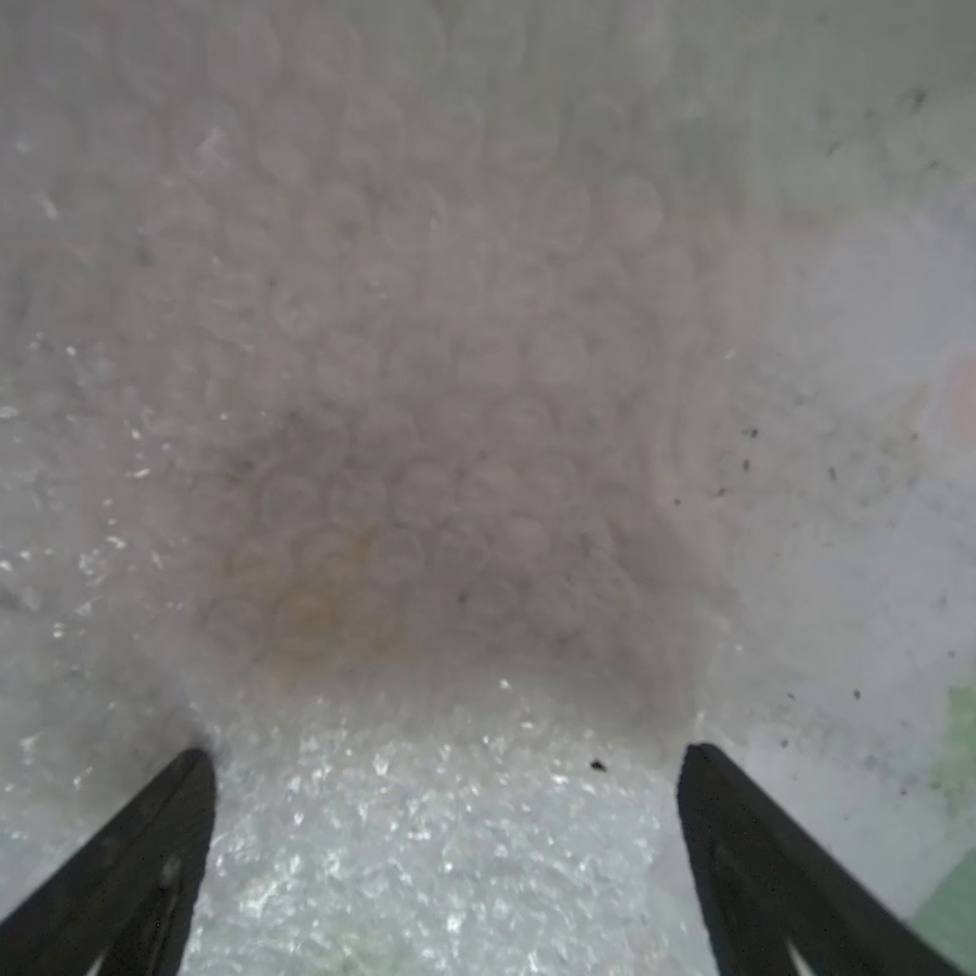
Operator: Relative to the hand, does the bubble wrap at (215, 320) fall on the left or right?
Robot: Left, that's it.
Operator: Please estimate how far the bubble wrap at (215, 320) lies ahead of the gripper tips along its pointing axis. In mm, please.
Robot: 19 millimetres.
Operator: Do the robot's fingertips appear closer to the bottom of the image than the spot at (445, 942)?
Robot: No.
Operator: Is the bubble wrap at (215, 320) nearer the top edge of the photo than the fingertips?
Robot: Yes.
